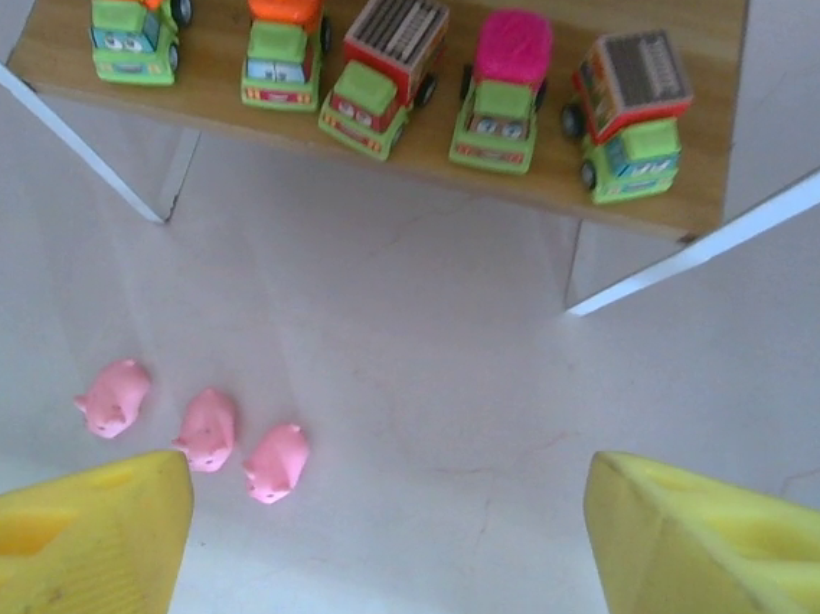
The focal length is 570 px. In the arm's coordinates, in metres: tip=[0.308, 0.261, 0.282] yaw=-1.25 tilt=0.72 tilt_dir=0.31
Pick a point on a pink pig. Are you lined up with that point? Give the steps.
Pink pig: at (206, 430)
Spot straight below the gripper: (379, 440)
Offset right in the image ≈ -0.101 m
Offset up in the image ≈ 0.005 m
Image right, in the arm's axes = (cos(yaw), sin(yaw)) = (cos(-1.25), sin(-1.25)) = (0.315, -0.949)
Image up, in the arm's axes = (-sin(yaw), cos(yaw)) = (0.949, 0.315)
Move = offset right × image right + offset up × image up = -0.101 × (0.315, -0.949) + 0.005 × (0.949, 0.315) = (-0.027, 0.097) m
New position = tip + move = (0.308, 0.261) + (-0.027, 0.097) = (0.281, 0.358) m
Distance to move = √((-0.027)² + 0.097²) = 0.101 m
Lined up (within 0.02 m)? 0.101 ≥ 0.02, so no
